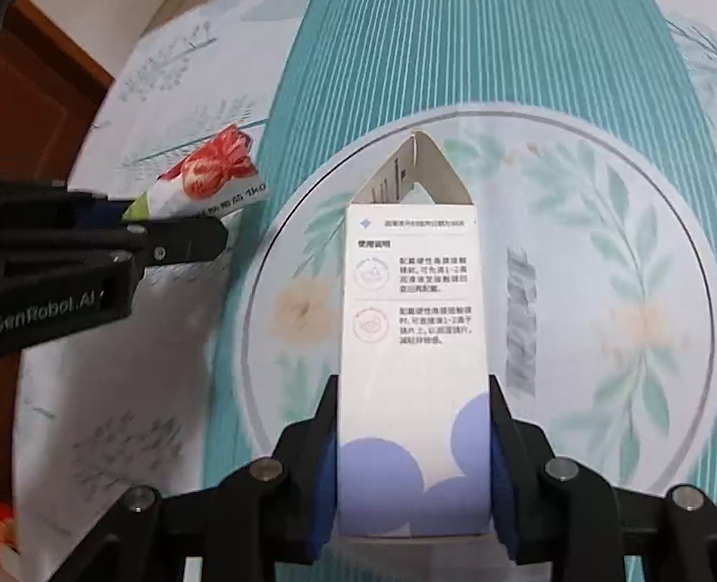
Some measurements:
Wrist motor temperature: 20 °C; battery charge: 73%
**Question:** Please estimate how far pixel <492, 223> lies from the white carton at <414, 340>. Tell me briefly.
**Answer:** ~8.2 cm

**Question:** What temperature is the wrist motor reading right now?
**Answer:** 20 °C

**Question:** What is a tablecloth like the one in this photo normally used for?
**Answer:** It is used to cover and protect a table and make it look nice.

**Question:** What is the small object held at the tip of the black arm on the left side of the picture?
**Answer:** A small red, white and green wrapped packet

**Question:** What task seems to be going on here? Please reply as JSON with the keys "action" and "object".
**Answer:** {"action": "gripping", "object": "open-topped box"}

**Question:** Looking at this photo, what's the depth of the white carton at <414, 340>? Tell me briefly.
**Answer:** The depth is 9.6 cm.

